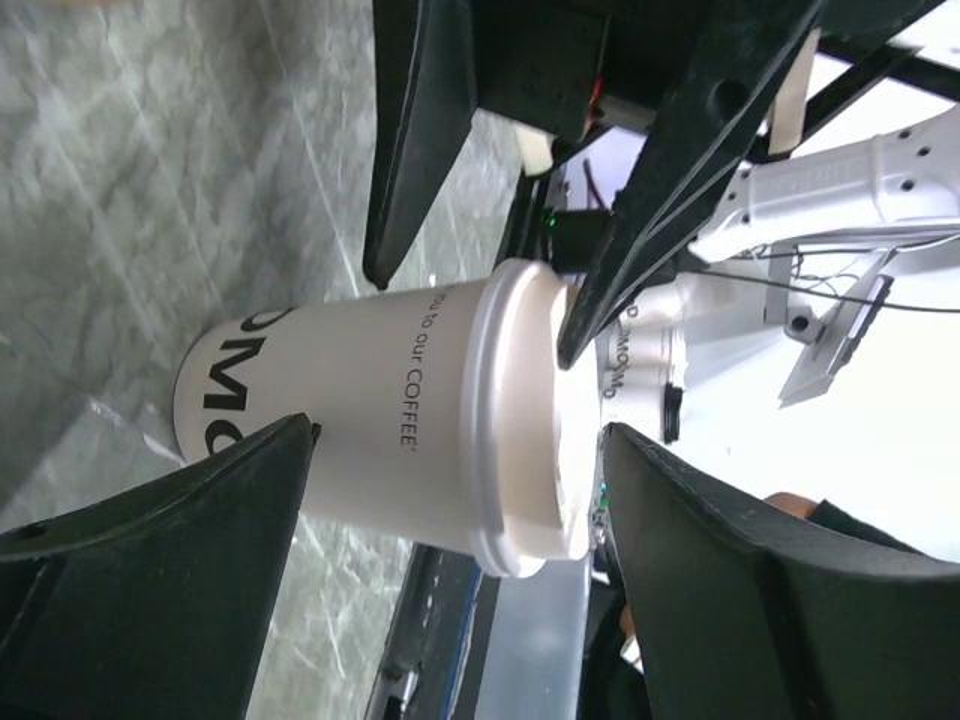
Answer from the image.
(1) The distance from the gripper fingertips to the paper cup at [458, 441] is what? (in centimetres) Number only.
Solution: 1.5
